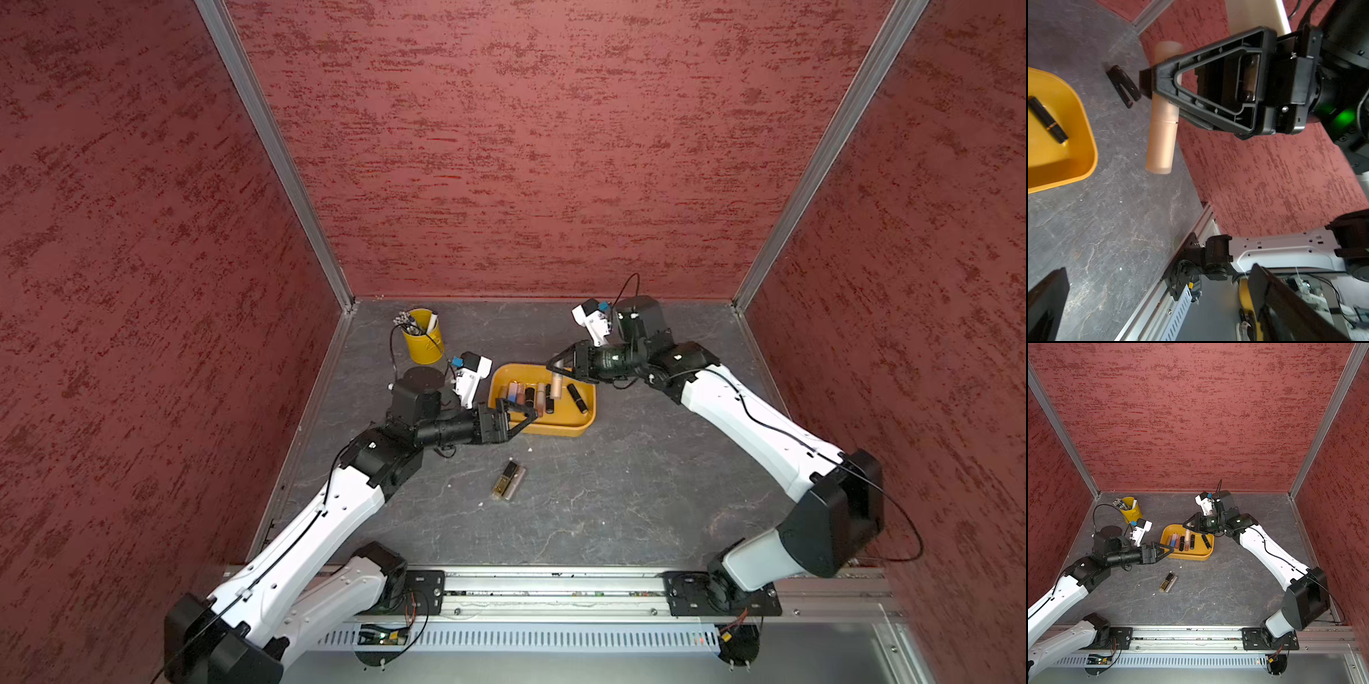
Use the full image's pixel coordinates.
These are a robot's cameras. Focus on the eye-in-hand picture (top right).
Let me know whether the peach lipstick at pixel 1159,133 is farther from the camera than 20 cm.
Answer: No.
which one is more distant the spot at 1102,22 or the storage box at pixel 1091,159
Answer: The spot at 1102,22.
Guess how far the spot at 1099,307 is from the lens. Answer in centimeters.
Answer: 29.7 cm.
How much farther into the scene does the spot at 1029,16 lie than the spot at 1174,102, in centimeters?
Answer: 18.3 cm.
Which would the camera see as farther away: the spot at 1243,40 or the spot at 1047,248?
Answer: The spot at 1047,248.
